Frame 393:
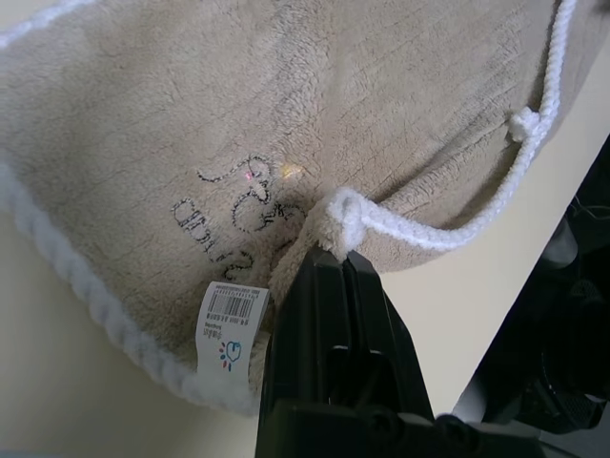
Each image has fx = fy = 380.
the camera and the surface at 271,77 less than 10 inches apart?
Yes
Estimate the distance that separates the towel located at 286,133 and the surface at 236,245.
2.2 inches
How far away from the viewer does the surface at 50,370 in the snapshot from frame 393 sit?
5.0 inches
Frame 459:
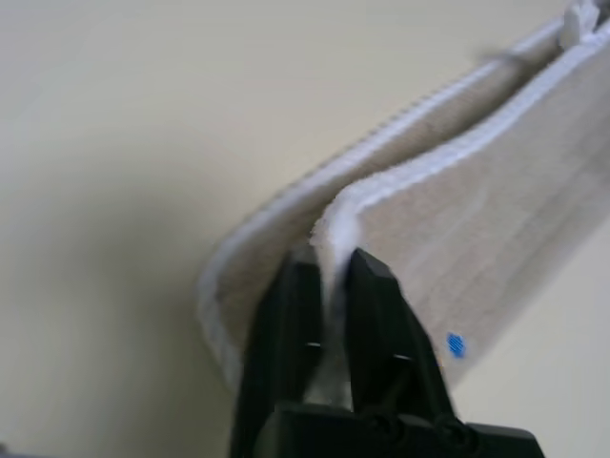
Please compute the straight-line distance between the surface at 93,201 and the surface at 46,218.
0.7 inches
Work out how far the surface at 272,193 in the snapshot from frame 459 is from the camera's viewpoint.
6.7 inches
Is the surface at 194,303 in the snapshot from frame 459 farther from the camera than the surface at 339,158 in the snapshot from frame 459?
No
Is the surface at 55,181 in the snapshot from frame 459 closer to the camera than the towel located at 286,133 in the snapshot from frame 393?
Yes
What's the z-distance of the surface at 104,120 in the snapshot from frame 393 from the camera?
5.3 inches
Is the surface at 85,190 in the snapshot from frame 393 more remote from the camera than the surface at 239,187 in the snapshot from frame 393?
No
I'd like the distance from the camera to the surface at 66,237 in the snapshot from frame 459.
5.6 inches
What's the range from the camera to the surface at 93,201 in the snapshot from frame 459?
5.8 inches
